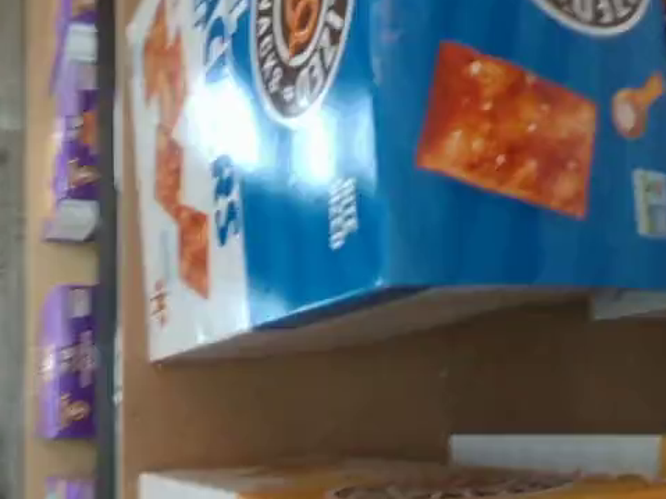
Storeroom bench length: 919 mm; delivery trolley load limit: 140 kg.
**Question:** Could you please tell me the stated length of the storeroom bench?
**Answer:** 919 mm

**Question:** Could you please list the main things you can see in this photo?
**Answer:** Snack boxes, purple packages, brown shelf-like surfaces

**Question:** depth check: the surface at (68,375) beyond the surface at (509,232)?
**Answer:** Yes.

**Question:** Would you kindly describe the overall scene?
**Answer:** The view is turned sideways and slightly blurred, showing packaged goods against brown surfaces. A large carton with pictures of baked crackers fills much of the upper part, and part of another package shows at the bottom. Several smaller packages are lined up along the left side.

**Question:** Find the distance between the blue box @ (441,114) and the camera. [centimeters]
**Answer:** 15.1 cm.

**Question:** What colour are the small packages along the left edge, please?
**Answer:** Mostly purple

